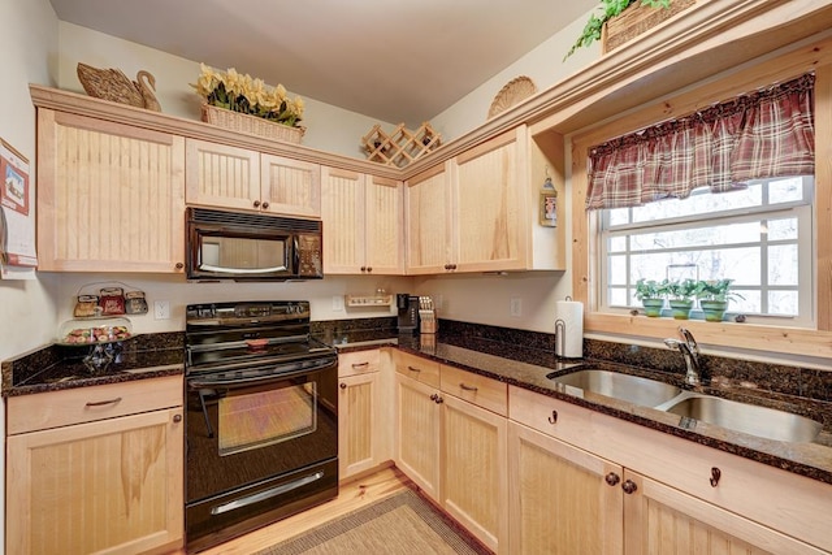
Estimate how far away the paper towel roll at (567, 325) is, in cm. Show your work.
Opposite edges: (569, 299), (568, 358)
True size ≈ 30.5 cm
Size in pixels = √((569 − 568)² + (358 − 299)²) = 59 px
Focal length ≈ 350 px
Depth = focal length × true size / size in pixels = 350 × 30.5 / 59 = 180.9 cm
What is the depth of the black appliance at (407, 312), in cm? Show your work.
Opposite edges: (407, 293), (407, 331)
True size ≈ 29.6 cm
Size in pixels = 331 − 293 = 38 px
Depth = focal length × true size / size in pixels = 350 × 29.6 / 38 = 272.6 cm
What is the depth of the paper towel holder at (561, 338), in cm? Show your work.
Opposite edges: (560, 319), (561, 357)
True size ≈ 20.0 cm
Size in pixels = √((561 − 560)² + (357 − 319)²) = 38 px
Depth = focal length × true size / size in pixels = 350 × 20.0 / 38 = 184.2 cm
